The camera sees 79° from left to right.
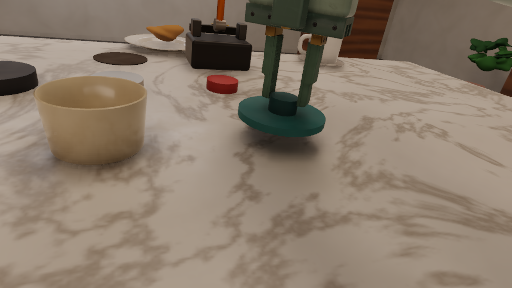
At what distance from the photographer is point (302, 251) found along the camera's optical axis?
23.9cm

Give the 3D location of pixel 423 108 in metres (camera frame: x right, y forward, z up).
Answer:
(0.331, 0.619, 0.070)

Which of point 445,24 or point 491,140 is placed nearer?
point 491,140

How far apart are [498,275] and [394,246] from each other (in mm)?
78

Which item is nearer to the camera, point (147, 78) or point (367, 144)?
point (367, 144)

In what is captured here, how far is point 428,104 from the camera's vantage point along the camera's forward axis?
2.132 ft

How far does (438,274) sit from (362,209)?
7.9cm

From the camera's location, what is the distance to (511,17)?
3705mm

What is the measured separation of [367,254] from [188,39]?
0.57m

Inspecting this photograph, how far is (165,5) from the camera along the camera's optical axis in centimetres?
412.6

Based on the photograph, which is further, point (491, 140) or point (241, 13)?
point (241, 13)

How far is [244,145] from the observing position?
38.0 cm

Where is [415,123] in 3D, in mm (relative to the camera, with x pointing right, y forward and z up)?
(271, 534, 35)

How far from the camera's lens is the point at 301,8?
0.983 ft

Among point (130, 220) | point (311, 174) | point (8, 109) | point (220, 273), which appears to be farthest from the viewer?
point (8, 109)

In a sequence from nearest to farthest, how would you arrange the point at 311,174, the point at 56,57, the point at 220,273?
the point at 220,273
the point at 311,174
the point at 56,57

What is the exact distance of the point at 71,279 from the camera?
19.3cm

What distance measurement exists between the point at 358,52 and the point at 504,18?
11.486 ft

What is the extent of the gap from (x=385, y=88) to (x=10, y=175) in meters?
0.70

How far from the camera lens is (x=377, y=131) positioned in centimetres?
47.8

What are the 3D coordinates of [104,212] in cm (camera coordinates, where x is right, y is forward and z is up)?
(-12.0, 24.8, -5.4)

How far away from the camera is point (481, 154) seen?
451mm

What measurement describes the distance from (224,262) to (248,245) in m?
0.03
